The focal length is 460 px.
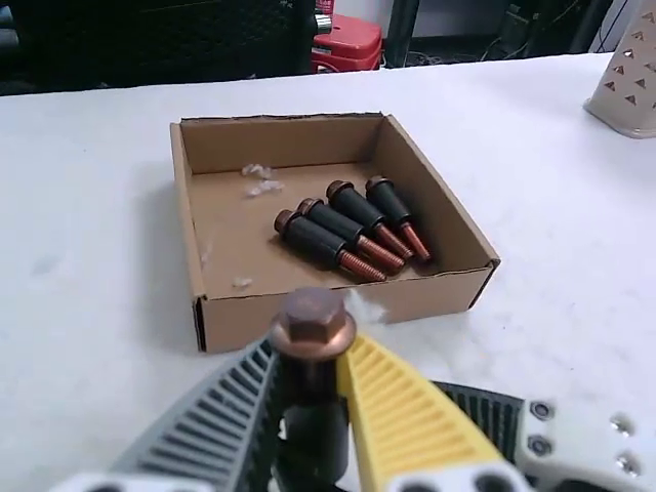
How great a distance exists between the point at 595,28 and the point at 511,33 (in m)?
0.364

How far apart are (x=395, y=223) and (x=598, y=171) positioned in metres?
0.241

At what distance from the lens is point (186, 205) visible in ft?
0.974

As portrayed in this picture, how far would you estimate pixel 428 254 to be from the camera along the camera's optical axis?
13.37 inches

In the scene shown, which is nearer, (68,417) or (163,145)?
(68,417)

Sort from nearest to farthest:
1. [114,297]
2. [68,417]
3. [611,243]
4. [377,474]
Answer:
[377,474] → [68,417] → [114,297] → [611,243]

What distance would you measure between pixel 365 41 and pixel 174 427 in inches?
63.73

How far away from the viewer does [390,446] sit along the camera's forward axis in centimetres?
8.4

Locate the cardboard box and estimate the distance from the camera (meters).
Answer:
(431,298), 0.293 meters

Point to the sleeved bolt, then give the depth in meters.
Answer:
(313, 320), 0.112 meters

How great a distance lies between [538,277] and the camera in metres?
0.340

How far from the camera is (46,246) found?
322mm

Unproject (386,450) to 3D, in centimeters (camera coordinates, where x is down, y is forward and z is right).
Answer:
(3.6, 8.3, 1.0)

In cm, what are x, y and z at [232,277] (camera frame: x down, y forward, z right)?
(2.1, 32.0, -6.7)

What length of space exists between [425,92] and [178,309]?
0.382 metres

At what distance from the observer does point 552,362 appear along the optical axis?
0.289 meters

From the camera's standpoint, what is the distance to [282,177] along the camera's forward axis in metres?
0.398

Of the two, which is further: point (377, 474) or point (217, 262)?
point (217, 262)

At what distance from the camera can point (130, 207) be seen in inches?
14.09
